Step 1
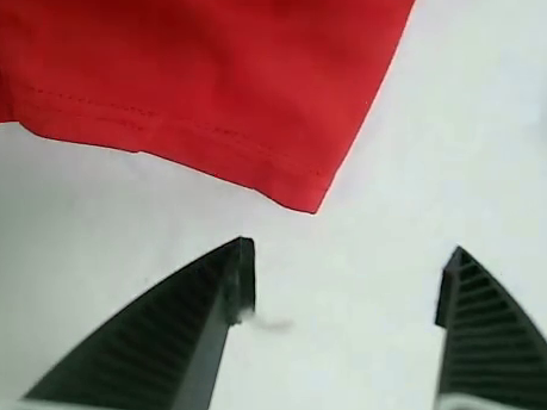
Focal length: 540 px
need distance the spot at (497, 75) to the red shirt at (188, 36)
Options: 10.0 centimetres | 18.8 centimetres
10.0 centimetres
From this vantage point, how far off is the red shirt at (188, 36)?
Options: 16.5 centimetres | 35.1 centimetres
16.5 centimetres
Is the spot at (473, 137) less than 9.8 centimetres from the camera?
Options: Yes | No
No
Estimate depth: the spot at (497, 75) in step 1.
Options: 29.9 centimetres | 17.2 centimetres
17.2 centimetres
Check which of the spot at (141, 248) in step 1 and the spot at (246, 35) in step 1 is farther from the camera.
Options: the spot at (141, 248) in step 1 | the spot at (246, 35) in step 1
the spot at (141, 248) in step 1
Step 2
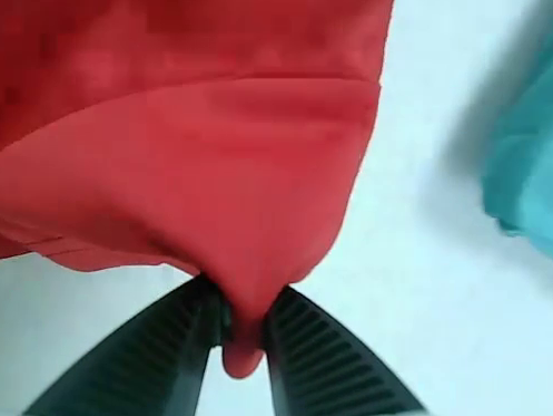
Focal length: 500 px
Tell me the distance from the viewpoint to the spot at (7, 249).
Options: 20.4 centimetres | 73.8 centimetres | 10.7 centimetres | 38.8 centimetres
20.4 centimetres
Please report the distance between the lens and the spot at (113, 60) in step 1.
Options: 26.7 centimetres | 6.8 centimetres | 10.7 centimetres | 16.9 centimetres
16.9 centimetres
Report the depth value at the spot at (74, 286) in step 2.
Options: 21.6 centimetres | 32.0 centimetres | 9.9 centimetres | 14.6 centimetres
21.6 centimetres
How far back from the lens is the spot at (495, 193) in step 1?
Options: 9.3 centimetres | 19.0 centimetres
19.0 centimetres
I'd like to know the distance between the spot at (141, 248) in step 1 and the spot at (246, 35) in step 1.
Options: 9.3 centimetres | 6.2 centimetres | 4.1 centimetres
9.3 centimetres
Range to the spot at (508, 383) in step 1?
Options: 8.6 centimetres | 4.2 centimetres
8.6 centimetres
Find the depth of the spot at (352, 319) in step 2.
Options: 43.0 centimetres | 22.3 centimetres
22.3 centimetres
